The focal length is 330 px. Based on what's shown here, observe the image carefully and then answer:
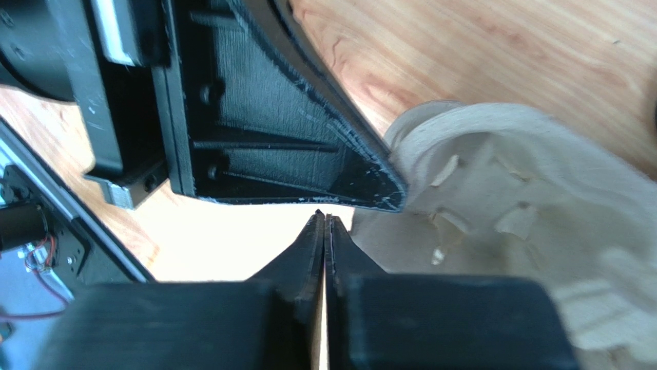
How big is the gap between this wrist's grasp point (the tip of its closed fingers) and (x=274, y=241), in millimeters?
209

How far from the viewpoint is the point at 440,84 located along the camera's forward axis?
255 millimetres

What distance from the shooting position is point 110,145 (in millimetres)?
101

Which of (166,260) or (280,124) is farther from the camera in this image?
(166,260)

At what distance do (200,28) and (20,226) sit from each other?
54.5 cm

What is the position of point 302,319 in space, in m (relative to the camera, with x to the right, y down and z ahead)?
(-0.003, 0.020, 0.048)

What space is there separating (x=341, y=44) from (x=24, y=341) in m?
0.787

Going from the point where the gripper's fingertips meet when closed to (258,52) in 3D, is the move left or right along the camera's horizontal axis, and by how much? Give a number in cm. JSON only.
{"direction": "left", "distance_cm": 2.0}

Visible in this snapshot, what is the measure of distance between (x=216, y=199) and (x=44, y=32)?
0.070m

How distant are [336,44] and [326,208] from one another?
147mm

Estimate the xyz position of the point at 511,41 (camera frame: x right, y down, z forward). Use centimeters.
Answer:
(13.2, -10.0, 23.1)

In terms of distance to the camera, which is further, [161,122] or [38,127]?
[38,127]

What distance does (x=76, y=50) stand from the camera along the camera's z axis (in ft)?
0.286

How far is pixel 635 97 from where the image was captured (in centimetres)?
21.1

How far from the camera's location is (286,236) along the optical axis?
13.39 inches

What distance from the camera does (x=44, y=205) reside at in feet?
1.606

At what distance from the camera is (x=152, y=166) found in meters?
0.112

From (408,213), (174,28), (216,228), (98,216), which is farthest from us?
(98,216)

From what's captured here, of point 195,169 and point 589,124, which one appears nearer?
point 195,169

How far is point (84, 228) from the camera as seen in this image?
473 millimetres

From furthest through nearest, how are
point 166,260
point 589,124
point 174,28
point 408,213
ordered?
point 166,260 > point 589,124 > point 408,213 > point 174,28

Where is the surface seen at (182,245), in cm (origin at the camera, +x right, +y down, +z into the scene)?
(-17.4, 7.5, 40.4)

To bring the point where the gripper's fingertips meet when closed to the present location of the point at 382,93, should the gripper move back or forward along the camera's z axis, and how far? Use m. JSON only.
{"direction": "forward", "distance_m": 0.124}

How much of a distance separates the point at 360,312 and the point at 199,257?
1.317 feet

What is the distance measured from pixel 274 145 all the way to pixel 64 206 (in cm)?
51.8

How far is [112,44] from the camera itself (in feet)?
0.282

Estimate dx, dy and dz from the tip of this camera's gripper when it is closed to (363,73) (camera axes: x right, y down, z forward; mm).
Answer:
(33, -109, 127)
